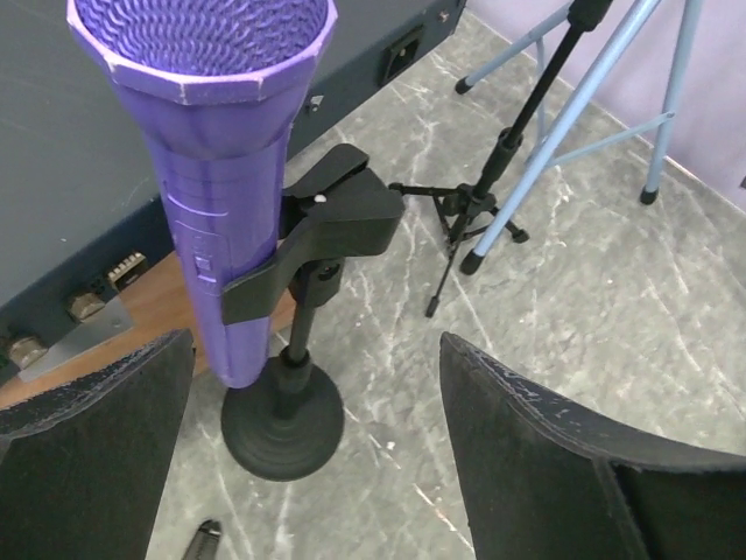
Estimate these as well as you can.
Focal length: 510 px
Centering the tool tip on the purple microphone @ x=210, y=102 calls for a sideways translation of 1.7 centimetres to the left.
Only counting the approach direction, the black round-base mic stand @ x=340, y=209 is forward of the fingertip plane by 5.5 centimetres.
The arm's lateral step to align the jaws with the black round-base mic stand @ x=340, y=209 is 0.8 centimetres to the right.
